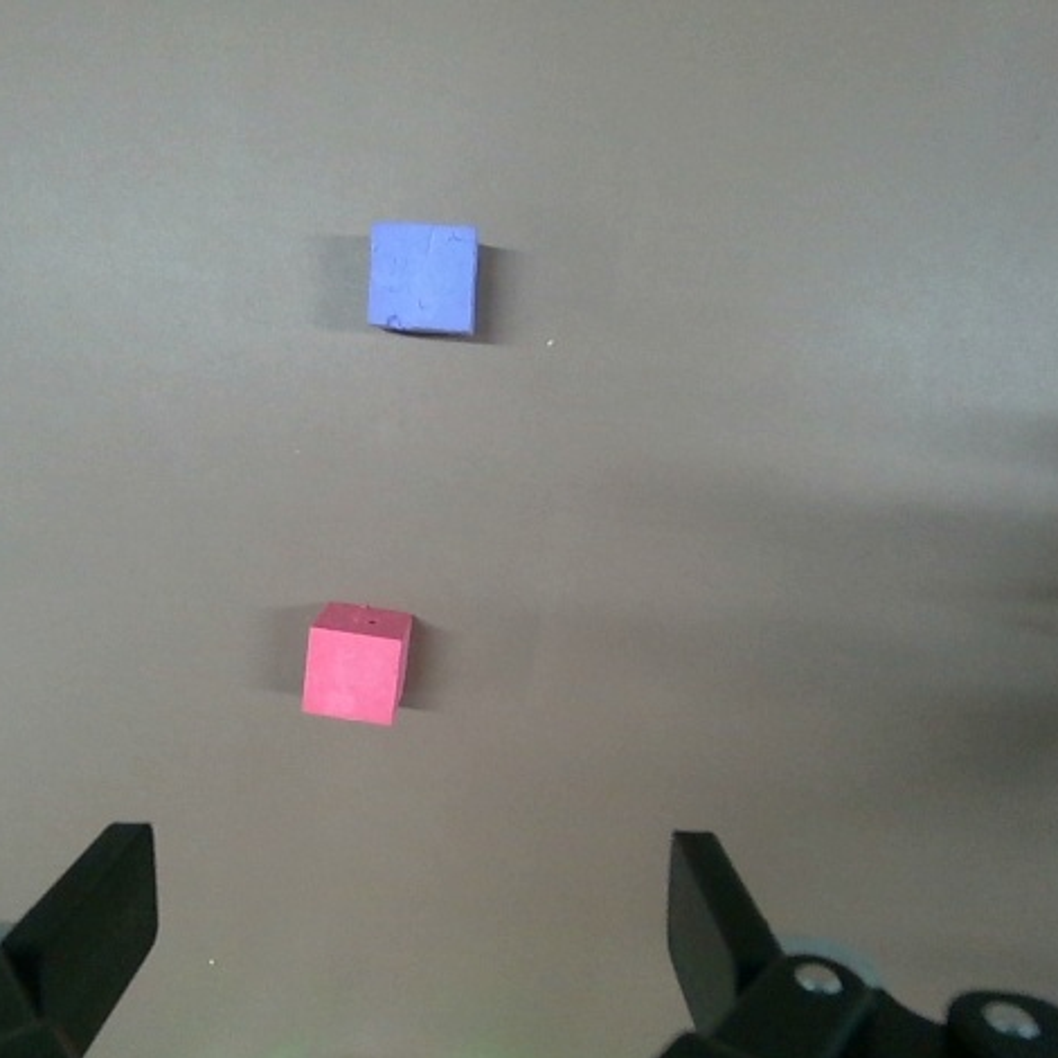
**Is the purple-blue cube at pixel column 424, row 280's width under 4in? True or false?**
True.

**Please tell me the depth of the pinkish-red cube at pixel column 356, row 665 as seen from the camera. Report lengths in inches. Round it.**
22

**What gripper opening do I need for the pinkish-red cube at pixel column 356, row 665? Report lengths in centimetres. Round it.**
6

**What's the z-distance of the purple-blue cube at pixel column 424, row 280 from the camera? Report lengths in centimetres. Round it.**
51

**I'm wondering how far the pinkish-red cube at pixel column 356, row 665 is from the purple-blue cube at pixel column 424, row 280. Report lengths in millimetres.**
240

